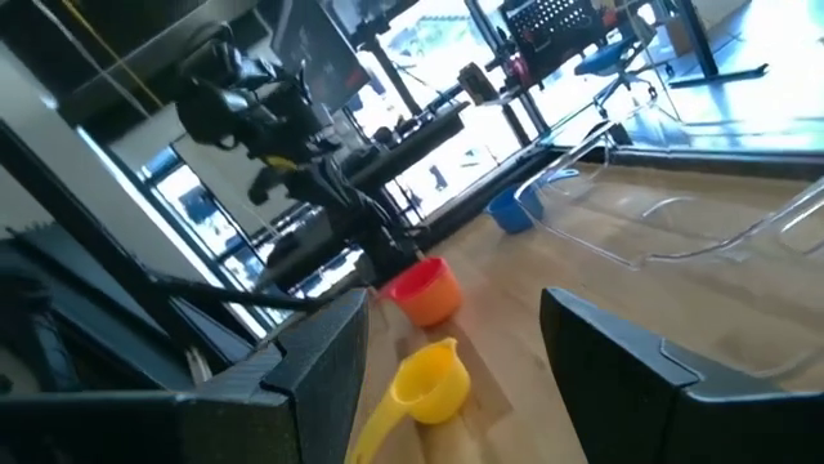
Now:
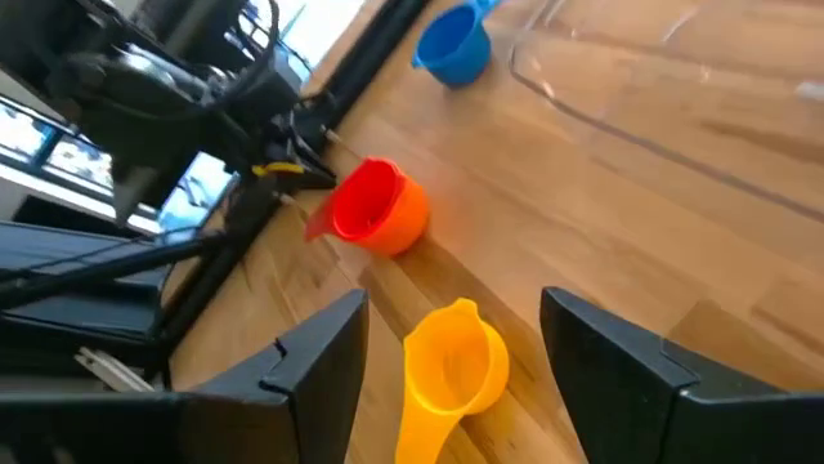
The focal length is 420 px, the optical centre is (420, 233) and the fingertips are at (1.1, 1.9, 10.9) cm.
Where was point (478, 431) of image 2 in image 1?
[429, 438]
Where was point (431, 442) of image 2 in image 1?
[389, 420]
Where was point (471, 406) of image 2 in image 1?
[425, 400]
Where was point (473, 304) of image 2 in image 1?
[454, 342]
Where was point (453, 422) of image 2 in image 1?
[409, 407]
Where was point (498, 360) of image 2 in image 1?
[456, 378]
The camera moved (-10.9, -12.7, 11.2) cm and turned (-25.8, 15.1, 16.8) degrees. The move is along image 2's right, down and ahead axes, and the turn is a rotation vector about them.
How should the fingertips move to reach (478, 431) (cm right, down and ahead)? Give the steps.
In image 1: (429, 438)
Lens distortion: small
Corrected for the turn = (429, 438) rotated by (25.8, -15.1, -16.8) degrees = (349, 243)
Disparity in y = 243 - 431 = -188 px
Pixels from centre = 243 - 233 = 10 px
Depth = (focal length * move down - pixels from centre * move ahead) / disparity = (420 * (-12.7) - 10 * 11.2) / (-188) = (-5334 - 112) / (-188) = -5446 / (-188) = 29.0 cm
Right of the camera = (x - centre x) * depth / focal length = (478 - 420) * 29.0 / 420 = 4.0 cm
Down from the camera = (y - centre y) * depth / focal length = (431 - 233) * 29.0 / 420 = 13.7 cm
From the fingertips = (right, down, depth) - fingertips = (4.0, 13.7, 29.0) - (1.1, 1.9, 10.9) = (2.9, 11.8, 18.1) cm
Is that point where the fingertips would close? no
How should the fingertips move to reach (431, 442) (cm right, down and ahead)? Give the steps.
In image 1: (389, 420)
Lens distortion: small
Corrected for the turn = (389, 420) rotated by (25.8, -15.1, -16.8) degrees = (308, 241)
Disparity in y = 241 - 442 = -201 px
Pixels from centre = 241 - 233 = 8 px
Depth = (focal length * move down - pixels from centre * move ahead) / disparity = (420 * (-12.7) - 8 * 11.2) / (-201) = (-5334 - 89.6) / (-201) = -5423.6 / (-201) = 27.0 cm
Right of the camera = (x - centre x) * depth / focal length = (431 - 420) * 27.0 / 420 = 0.7 cm
Down from the camera = (y - centre y) * depth / focal length = (442 - 233) * 27.0 / 420 = 13.4 cm
From the fingertips = (right, down, depth) - fingertips = (0.7, 13.4, 27.0) - (1.1, 1.9, 10.9) = (-0.4, 11.5, 16.1) cm
Is that point where the fingertips would close? no
